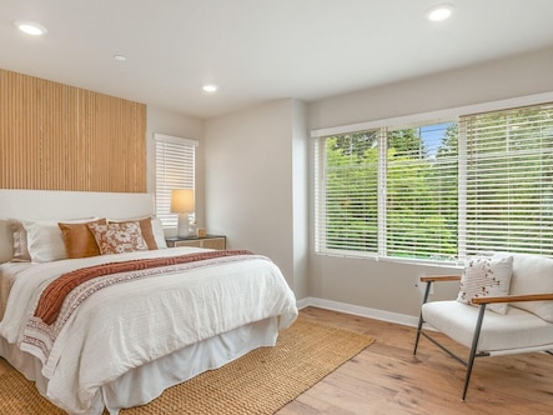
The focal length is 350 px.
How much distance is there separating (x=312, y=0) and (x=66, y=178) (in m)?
3.23

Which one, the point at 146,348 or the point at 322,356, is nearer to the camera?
the point at 146,348

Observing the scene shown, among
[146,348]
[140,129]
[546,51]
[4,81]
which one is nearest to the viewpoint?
[146,348]

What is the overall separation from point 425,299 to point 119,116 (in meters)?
3.97

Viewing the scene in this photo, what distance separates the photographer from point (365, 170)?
13.2ft

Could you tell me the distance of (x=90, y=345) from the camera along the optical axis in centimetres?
201

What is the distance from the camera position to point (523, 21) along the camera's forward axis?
239 cm

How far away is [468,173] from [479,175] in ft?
0.33

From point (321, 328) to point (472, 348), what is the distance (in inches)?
64.1

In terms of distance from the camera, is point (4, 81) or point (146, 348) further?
point (4, 81)

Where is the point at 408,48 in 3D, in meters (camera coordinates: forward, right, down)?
(2.84, 1.10, -1.32)

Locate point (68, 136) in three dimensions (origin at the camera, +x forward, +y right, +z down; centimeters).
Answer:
(400, -227, -77)

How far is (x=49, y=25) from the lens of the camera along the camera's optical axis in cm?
262

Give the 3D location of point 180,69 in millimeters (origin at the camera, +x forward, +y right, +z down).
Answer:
(3413, -906, -1318)

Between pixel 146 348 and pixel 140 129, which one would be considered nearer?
pixel 146 348

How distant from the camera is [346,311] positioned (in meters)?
4.13

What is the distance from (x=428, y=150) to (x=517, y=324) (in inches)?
72.9

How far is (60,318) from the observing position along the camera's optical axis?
2176 millimetres

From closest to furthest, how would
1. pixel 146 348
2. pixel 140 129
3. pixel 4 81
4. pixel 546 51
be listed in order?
pixel 146 348, pixel 546 51, pixel 4 81, pixel 140 129

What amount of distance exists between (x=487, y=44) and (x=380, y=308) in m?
2.73

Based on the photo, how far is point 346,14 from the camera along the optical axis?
2.37 meters

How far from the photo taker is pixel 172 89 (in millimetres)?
4018

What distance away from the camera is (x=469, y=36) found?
8.56 ft
